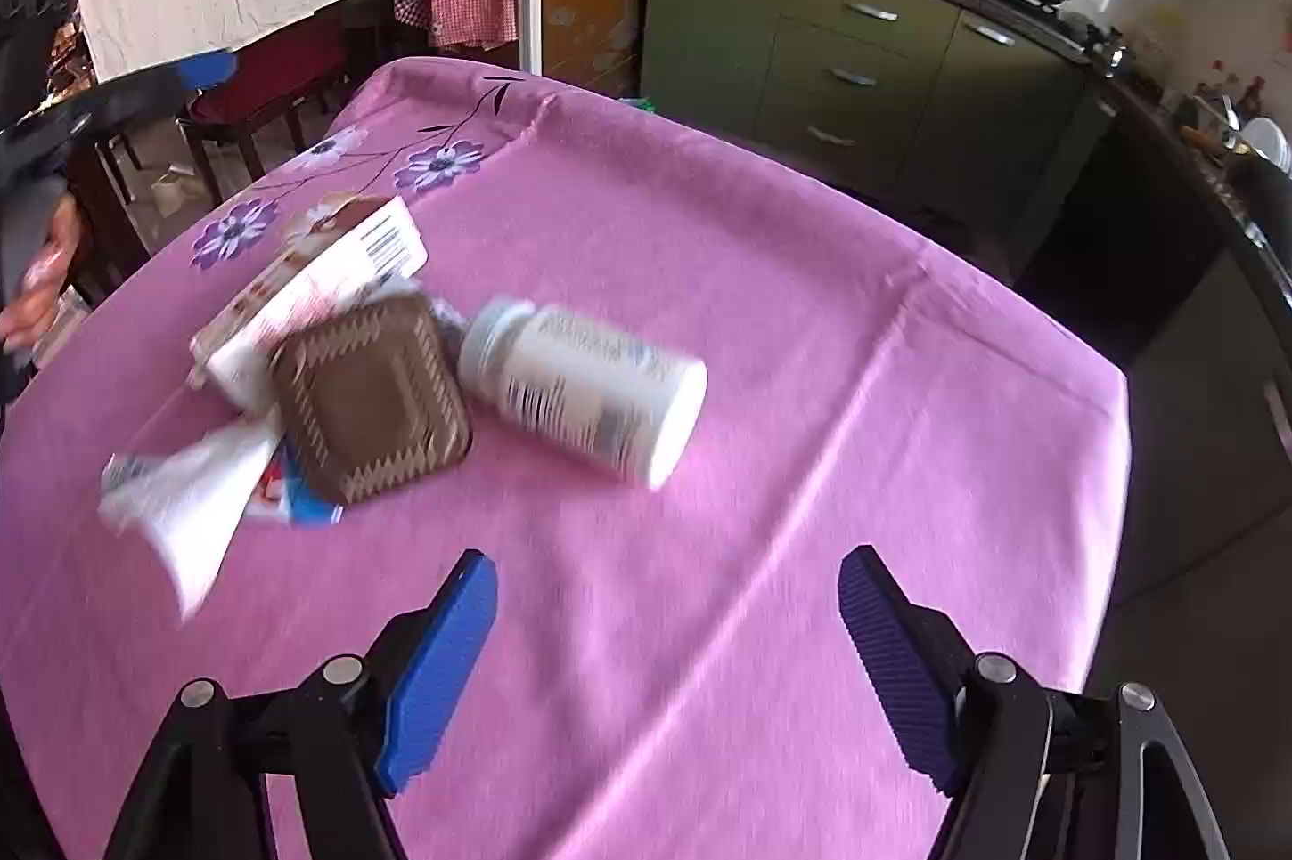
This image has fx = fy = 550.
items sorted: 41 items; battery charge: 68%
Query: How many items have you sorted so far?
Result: I have sorted 41 items so far.
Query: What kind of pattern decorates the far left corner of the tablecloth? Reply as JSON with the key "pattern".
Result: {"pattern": "floral"}
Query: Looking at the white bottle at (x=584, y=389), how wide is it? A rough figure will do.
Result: 2 in
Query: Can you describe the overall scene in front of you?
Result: I'm looking over a table covered with a pink cloth, with a white bottle lying on its side next to a pile of packaging and a brown square tray. My two gripper fingers with blue pads are at the bottom of the view. Behind the table are green cabinets and a dark countertop, and part of a person's hand shows at the left edge.
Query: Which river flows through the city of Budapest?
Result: The Danube
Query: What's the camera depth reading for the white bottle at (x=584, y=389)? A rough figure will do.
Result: 7 in
